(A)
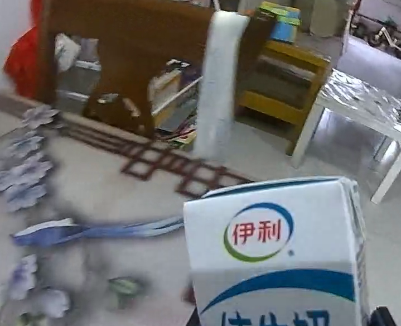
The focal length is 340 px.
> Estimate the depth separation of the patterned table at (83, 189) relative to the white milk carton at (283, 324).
Roughly 33.0 cm farther from the camera.
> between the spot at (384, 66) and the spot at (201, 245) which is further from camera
The spot at (384, 66) is farther.
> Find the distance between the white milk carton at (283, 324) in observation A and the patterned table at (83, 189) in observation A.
My estimate is 37.3 cm.
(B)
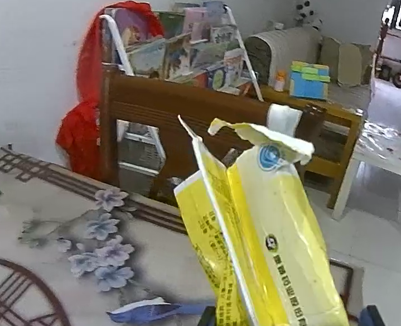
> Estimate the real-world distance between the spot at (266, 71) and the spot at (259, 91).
I'd say 15.2 cm.
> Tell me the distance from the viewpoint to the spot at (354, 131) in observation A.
Close to 232.2 cm.
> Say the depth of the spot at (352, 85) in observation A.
The camera is 181.0 cm from the spot at (352, 85) in observation A.
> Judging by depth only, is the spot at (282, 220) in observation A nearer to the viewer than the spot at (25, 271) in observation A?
yes
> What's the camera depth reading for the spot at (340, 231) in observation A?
It's 8.8 cm away.
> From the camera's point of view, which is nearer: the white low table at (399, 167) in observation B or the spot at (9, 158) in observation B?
Looks like the spot at (9, 158) in observation B.
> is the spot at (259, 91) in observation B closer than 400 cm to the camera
yes
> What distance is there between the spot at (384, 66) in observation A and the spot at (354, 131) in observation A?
Looks like 257.3 cm.
